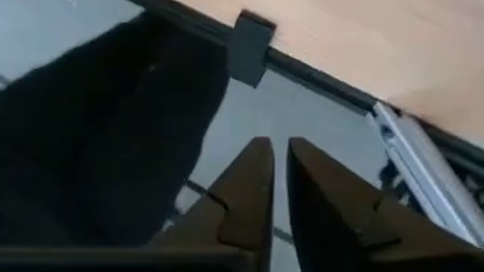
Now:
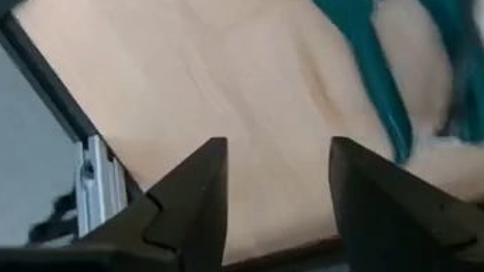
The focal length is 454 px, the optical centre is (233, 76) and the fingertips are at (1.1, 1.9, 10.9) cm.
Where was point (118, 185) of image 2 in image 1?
[419, 135]
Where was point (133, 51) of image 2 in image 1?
[369, 23]
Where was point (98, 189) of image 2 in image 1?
[403, 142]
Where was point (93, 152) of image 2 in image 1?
[382, 116]
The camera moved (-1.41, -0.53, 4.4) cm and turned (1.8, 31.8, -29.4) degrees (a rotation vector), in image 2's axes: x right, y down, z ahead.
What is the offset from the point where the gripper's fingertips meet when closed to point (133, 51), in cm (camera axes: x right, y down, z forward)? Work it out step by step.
Same point in image 1: (369, 23)
Lens distortion: small
With the camera's turn undone = (369, 23) rotated by (-1.8, -31.8, 29.4) degrees = (126, 46)
Disparity in x = 126 − 133 = -7 px, too small to triangulate
Estimated depth ≈ 23.8 cm
Right of the camera = (x − centre x) × depth / focal length = (133 − 233) × 23.8 / 454 = -5.2 cm
Down from the camera = (y − centre y) × depth / focal length = (51 − 76) × 23.8 / 454 = -1.3 cm
From the fingertips = (right, down, depth) − fingertips = (-5.2, -1.3, 23.8) − (1.1, 1.9, 10.9) = (-6.3, -3.2, 12.9) cm
Between the fingers? no
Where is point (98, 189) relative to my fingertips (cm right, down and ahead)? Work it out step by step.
Same point in image 1: (403, 142)
Lens distortion: small
With the camera's turn undone = (403, 142) rotated by (-1.8, -31.8, 29.4) degrees = (96, 164)
Disparity in y = 164 − 189 = -25 px
Pixels from centre = 164 − 76 = 88 px
Depth = (focal length × move down − pixels from centre × move ahead) / disparity = (454 × (-0.53) − 88 × 4.4) / (-25) = (-240.62 − 387.2) / (-25) = -627.82 / (-25) = 25.1 cm
Right of the camera = (x − centre x) × depth / focal length = (98 − 233) × 25.1 / 454 = -7.5 cm
Down from the camera = (y − centre y) × depth / focal length = (189 − 76) × 25.1 / 454 = 6.2 cm
From the fingertips = (right, down, depth) − fingertips = (-7.5, 6.2, 25.1) − (1.1, 1.9, 10.9) = (-8.6, 4.3, 14.2) cm
Between the fingers? no
